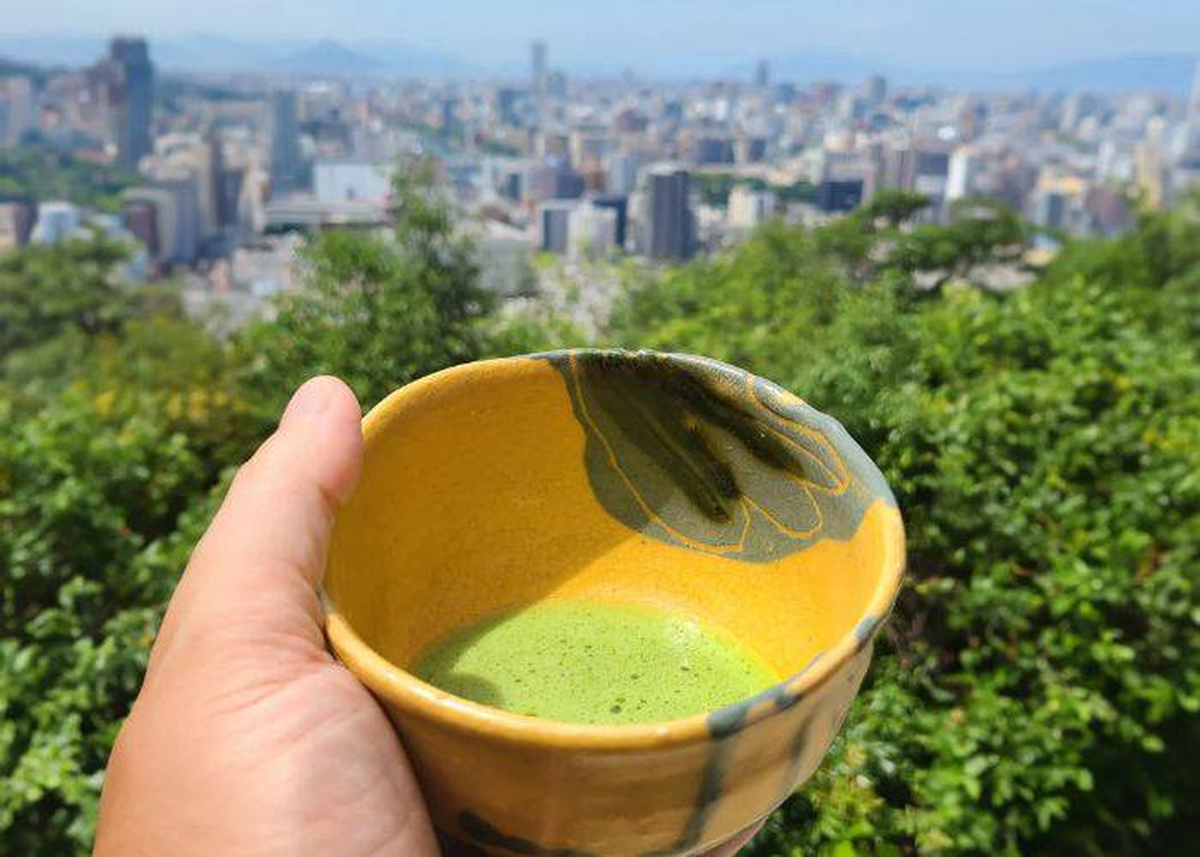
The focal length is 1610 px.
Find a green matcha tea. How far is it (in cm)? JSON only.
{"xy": [595, 664], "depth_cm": 39.5}
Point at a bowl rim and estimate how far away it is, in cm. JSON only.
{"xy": [597, 734], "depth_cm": 30.7}
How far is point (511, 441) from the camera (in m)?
0.41
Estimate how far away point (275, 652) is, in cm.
33.4
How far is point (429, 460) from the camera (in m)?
0.40
